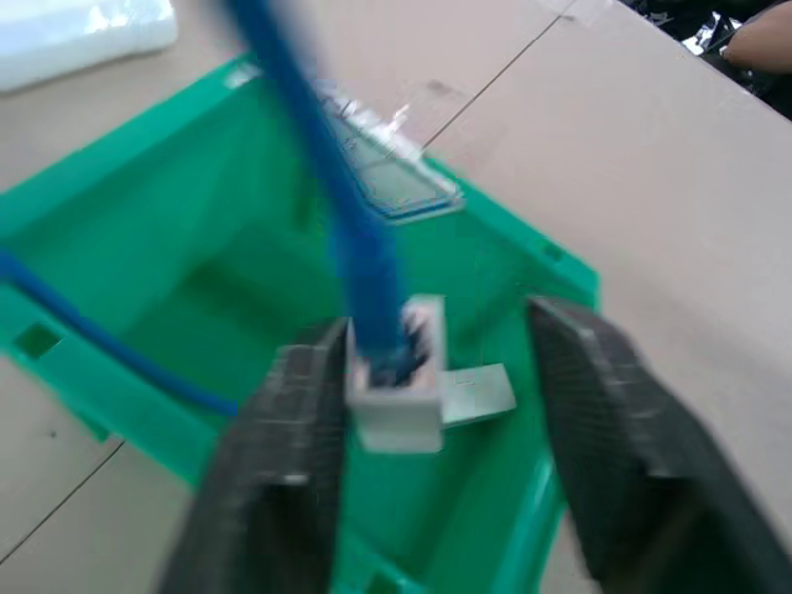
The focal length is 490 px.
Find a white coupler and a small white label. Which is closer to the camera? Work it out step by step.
White coupler: at (396, 401), depth ≈ 8.6 cm
Small white label: at (477, 394), depth ≈ 18.8 cm
Compare the depths: 8.6 < 18.8
Closer: white coupler
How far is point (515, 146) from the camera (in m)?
0.325
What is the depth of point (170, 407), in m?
0.109
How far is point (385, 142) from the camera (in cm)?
17.2
